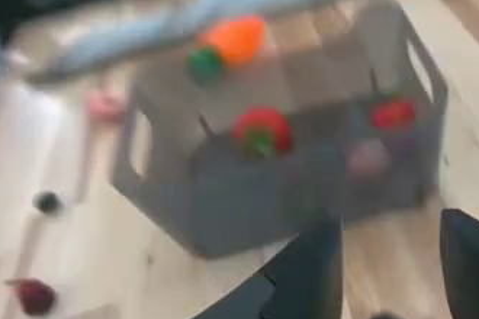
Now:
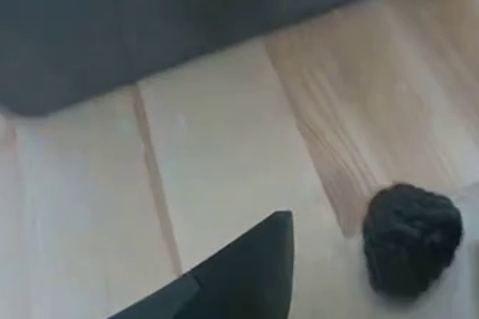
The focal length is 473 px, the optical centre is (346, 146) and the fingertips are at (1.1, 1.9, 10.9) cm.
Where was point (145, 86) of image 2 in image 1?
[266, 248]
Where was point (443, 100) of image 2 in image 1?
[415, 275]
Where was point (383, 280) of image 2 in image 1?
out of view
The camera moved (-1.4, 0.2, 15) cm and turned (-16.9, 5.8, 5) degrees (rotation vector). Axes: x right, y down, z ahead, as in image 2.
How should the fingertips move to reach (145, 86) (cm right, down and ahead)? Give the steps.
Same point in image 1: (266, 248)
Lens distortion: small
Without the rotation = (266, 248) rotated by (16.9, -5.8, -5) degrees = (221, 116)
Disparity in x = 221 - 145 = 76 px
Pixels from centre = 221 - 346 = -125 px
Depth = (focal length · move right - pixels from centre · move ahead) / disparity = (473 · (-1.4) - (-125) · 15) / 76 = (-662.2 - (-1875)) / 76 = 1212.8 / 76 = 16.0 cm
Right of the camera = (x - centre x) · depth / focal length = (145 - 346) · 16.0 / 473 = -6.8 cm
Down from the camera = (y - centre y) · depth / focal length = (86 - 146) · 16.0 / 473 = -2.0 cm
From the fingertips = (right, down, depth) - fingertips = (-6.8, -2.0, 16.0) - (1.1, 1.9, 10.9) = (-7.9, -3.9, 5.1) cm
Would closing now pinch that exact spot? no
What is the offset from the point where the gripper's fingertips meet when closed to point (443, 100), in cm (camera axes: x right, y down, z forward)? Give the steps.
Same point in image 1: (415, 275)
Lens distortion: small
Without the rotation = (415, 275) rotated by (16.9, -5.8, -5) degrees = (369, 128)
Disparity in x = 369 - 443 = -74 px
Pixels from centre = 369 - 346 = 23 px
Depth = (focal length · move right - pixels from centre · move ahead) / disparity = (473 · (-1.4) - 23 · 15) / (-74) = (-662.2 - 345) / (-74) = -1007.2 / (-74) = 13.6 cm
Right of the camera = (x - centre x) · depth / focal length = (443 - 346) · 13.6 / 473 = 2.8 cm
Down from the camera = (y - centre y) · depth / focal length = (100 - 146) · 13.6 / 473 = -1.3 cm
From the fingertips = (right, down, depth) - fingertips = (2.8, -1.3, 13.6) - (1.1, 1.9, 10.9) = (1.7, -3.2, 2.7) cm
Would closing now pinch that exact spot? no
